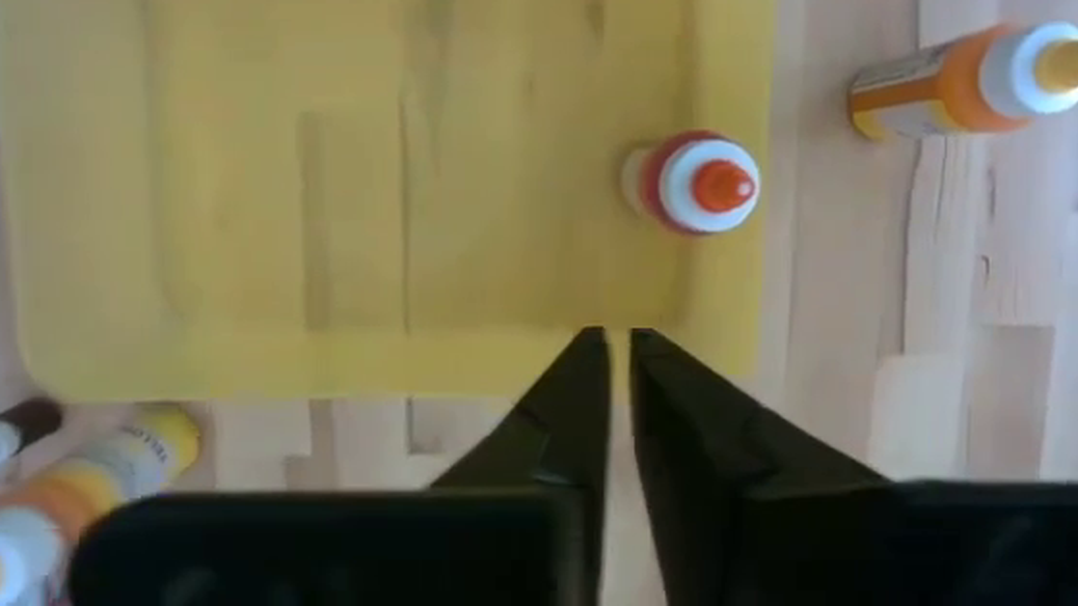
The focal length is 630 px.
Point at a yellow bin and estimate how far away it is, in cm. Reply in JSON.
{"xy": [344, 143], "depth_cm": 27.3}
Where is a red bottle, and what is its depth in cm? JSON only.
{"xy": [699, 186], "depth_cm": 18.1}
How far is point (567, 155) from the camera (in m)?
0.278
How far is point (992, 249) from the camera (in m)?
0.293
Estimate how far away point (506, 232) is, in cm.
28.1
